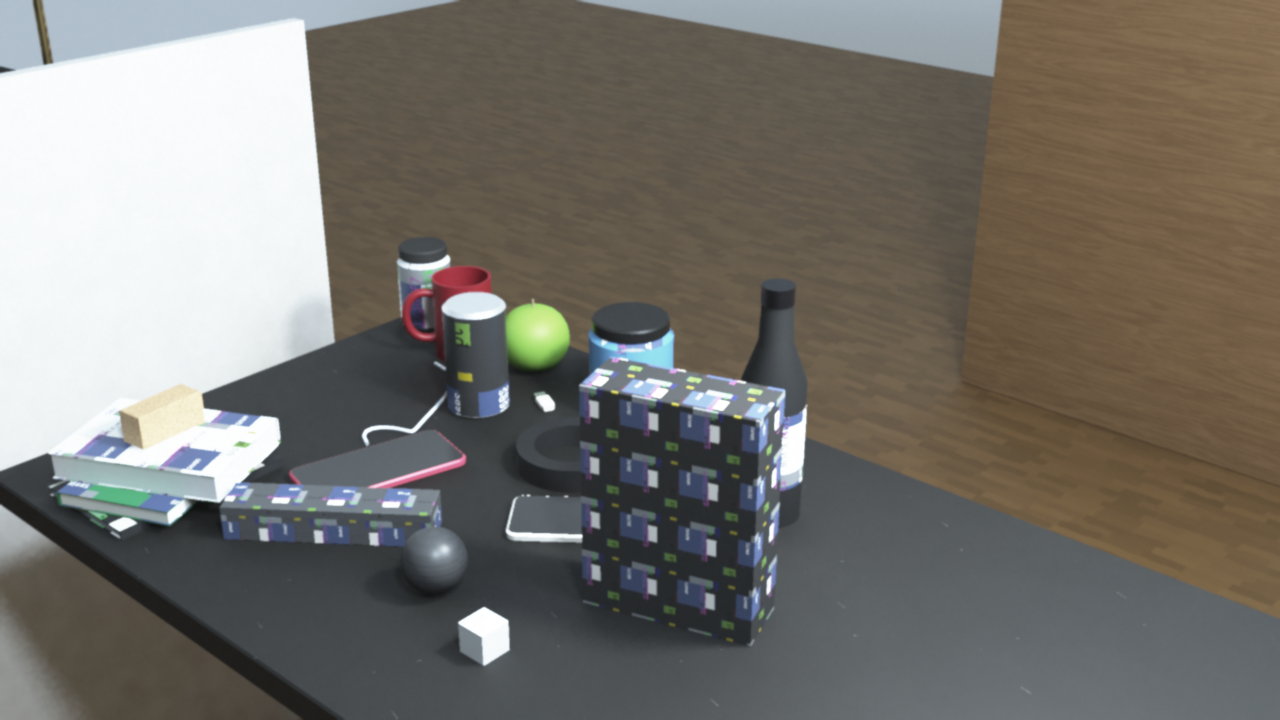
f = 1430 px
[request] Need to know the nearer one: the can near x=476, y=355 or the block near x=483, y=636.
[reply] The block is closer.
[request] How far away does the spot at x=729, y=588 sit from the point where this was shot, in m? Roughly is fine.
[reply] Roughly 1.1 meters from the viewpoint.
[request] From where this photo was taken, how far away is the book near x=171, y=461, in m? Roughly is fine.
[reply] The book near x=171, y=461 sits about 1.3 meters away.
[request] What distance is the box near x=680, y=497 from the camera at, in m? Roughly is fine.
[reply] Depth: 1.1 meters.
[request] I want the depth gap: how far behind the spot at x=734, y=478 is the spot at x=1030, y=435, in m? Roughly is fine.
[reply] My estimate is 1.9 meters.
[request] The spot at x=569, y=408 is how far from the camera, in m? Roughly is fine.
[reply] I'd say 1.5 meters.
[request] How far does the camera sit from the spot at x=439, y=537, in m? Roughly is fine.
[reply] Roughly 1.2 meters from the viewpoint.
